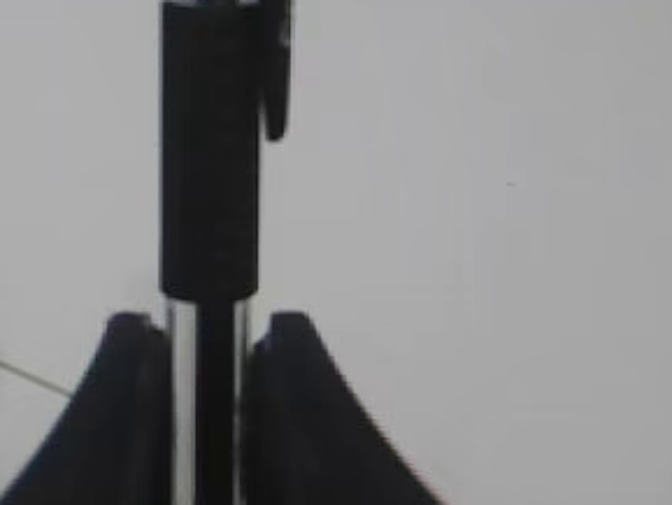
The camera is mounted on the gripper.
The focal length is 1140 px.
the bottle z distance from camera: No bottle in this image
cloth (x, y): Not in frame
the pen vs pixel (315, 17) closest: The pen
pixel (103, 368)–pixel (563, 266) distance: 39.0 cm
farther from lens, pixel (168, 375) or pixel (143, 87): Pixel (143, 87)
